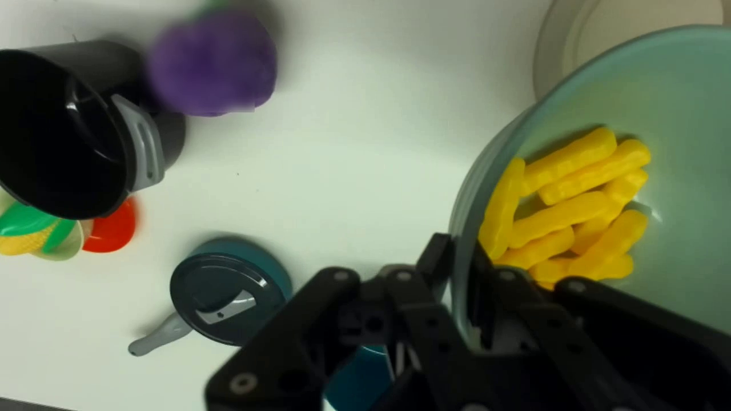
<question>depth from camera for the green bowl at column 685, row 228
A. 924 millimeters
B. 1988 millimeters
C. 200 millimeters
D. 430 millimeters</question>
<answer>C.</answer>
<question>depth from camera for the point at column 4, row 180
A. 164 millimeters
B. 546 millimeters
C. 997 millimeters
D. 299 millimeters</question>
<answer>D.</answer>
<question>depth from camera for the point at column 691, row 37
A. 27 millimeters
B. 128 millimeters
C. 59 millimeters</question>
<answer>B.</answer>
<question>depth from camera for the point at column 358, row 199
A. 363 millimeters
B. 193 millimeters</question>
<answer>A.</answer>
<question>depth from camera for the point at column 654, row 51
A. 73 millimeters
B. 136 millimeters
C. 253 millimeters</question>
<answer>B.</answer>
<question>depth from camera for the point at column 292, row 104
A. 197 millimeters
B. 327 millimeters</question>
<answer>B.</answer>
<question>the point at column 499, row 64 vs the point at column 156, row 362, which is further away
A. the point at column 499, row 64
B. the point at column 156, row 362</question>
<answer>B.</answer>
